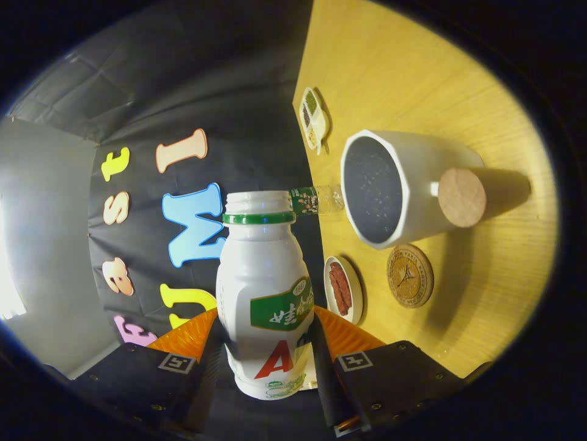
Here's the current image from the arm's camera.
closest to lens, the point at (372, 318) or the point at (103, 225) ... the point at (372, 318)
which farther the point at (332, 176) or the point at (157, 142) ... the point at (157, 142)
the point at (100, 257) observed depth ... 73.1 cm
the point at (229, 309) or the point at (232, 158) in front ... the point at (229, 309)
